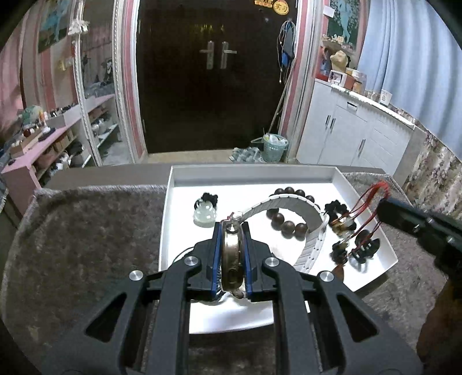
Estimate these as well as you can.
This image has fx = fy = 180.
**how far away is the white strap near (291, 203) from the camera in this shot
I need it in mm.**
The camera is separated from the white strap near (291, 203) by 125 millimeters.

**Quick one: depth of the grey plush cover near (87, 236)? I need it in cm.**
The estimated depth of the grey plush cover near (87, 236) from the camera is 19.2 centimeters.

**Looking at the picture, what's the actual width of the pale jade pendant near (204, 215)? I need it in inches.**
The real-world width of the pale jade pendant near (204, 215) is close to 1.2 inches.

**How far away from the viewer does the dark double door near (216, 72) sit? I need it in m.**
From the viewpoint of this photo, the dark double door near (216, 72) is 1.377 meters away.

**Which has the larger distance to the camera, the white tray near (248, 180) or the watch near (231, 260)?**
Of the white tray near (248, 180) and the watch near (231, 260), the one with the larger depth is the white tray.

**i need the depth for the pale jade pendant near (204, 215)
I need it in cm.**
In this image, the depth of the pale jade pendant near (204, 215) is roughly 24.1 centimeters.

